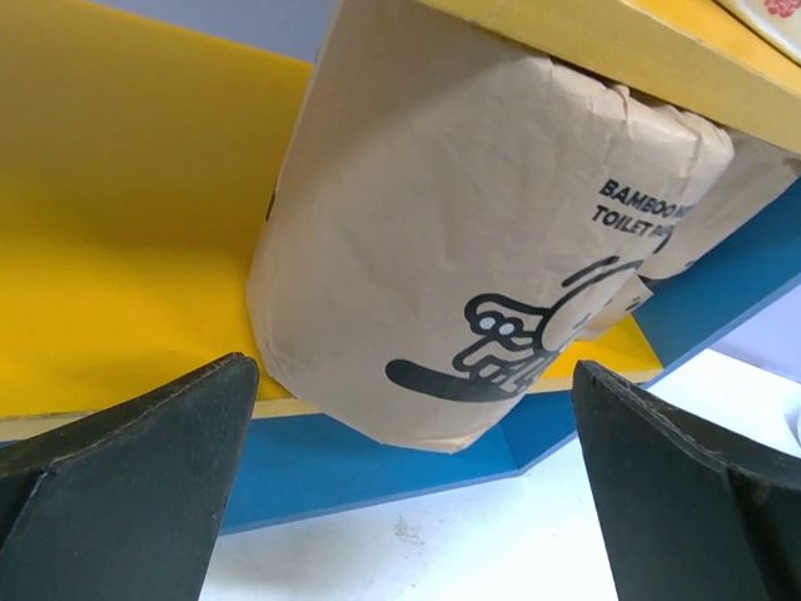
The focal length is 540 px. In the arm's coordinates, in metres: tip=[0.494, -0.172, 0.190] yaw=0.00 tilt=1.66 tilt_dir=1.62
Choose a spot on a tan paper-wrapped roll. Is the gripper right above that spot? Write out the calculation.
Tan paper-wrapped roll: pixel (489, 184)
Going straight down, the gripper lands at: (411, 368)
Error right in the image ≈ -0.013 m, ignoring height (the point only appears right of the landing spot because of the viewpoint)
Error up in the image ≈ -0.002 m
Image right, in the arm's axes = (cos(yaw), sin(yaw)) = (cos(0.00), sin(0.00)) = (1.000, 0.000)
Image up, in the arm's axes = (-sin(yaw), cos(yaw)) = (0.000, 1.000)
Move = error right × image right + error up × image up = -0.013 × (1.000, 0.000) + (-0.002) × (0.000, 1.000) = (-0.013, -0.002) m
Goal = tip + move = (0.494, -0.172) + (-0.013, -0.002) = (0.481, -0.174) m
Distance to move = √((-0.013)² + (-0.002)²) = 0.013 m
Lined up (within 0.02 m)? 0.013 < 0.02, so yes
